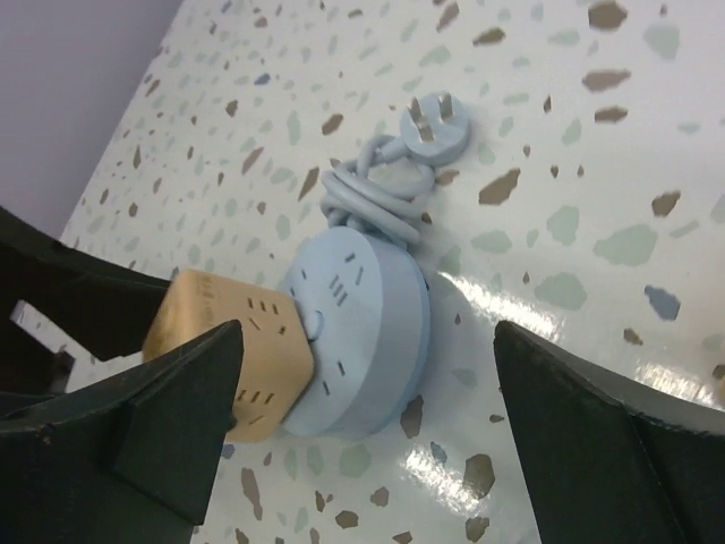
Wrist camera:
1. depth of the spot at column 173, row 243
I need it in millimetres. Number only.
381
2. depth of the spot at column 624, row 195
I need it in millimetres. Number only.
195
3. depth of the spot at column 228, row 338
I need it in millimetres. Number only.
136
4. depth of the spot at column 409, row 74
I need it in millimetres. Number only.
287
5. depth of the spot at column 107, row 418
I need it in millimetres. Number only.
75
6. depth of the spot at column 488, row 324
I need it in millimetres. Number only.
212
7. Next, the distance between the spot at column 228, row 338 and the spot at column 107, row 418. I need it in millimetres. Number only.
62
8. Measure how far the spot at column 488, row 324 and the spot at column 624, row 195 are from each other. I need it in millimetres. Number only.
83
